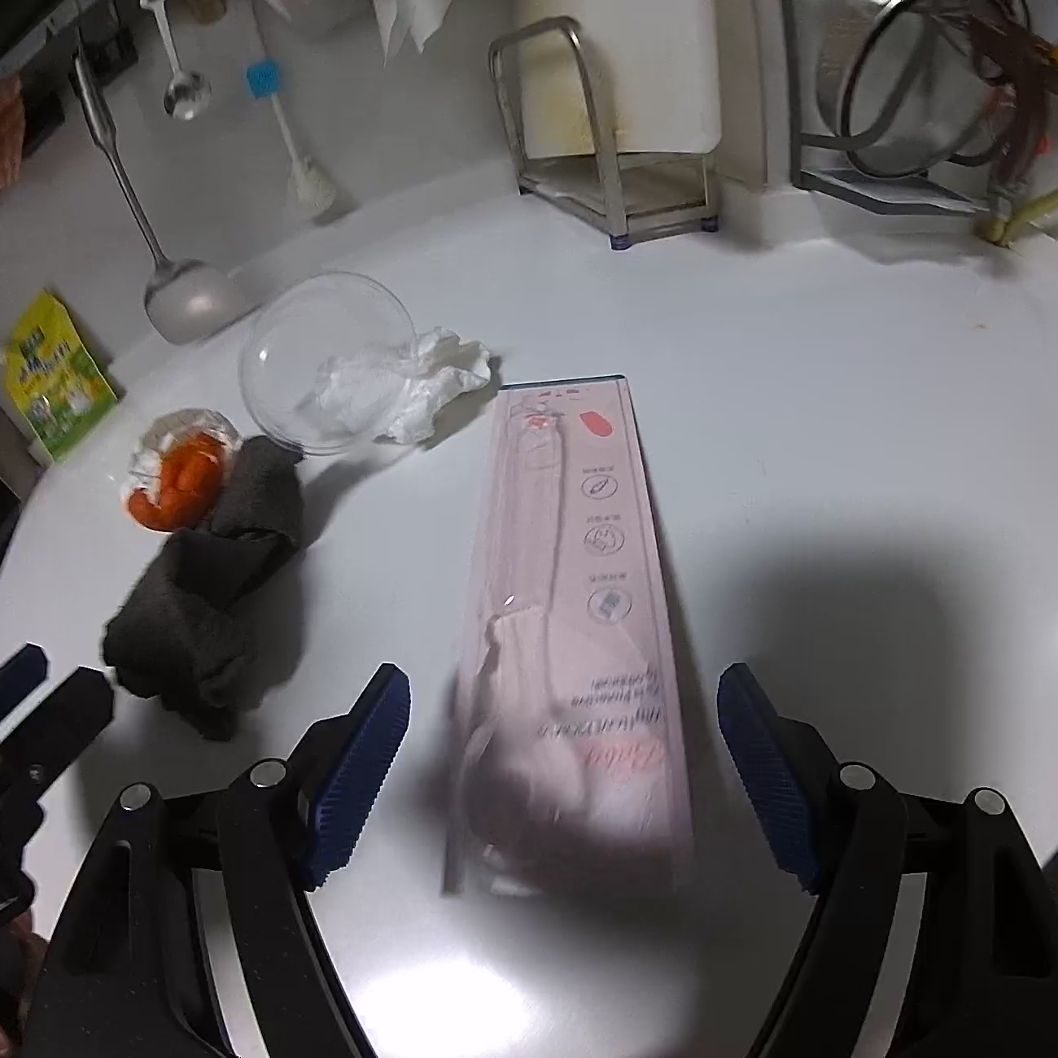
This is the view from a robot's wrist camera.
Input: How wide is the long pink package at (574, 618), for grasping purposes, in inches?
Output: Best guess: 2 in.
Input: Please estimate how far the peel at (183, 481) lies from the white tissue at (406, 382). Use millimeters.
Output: approx 101 mm
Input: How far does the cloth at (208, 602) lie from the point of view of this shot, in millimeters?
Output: Looks like 131 mm.
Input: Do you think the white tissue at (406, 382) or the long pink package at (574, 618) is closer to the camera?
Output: The long pink package is nearer.
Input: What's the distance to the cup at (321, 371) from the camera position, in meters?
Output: It's about 0.16 m away.
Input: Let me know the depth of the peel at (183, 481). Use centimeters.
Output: Close to 15 cm.
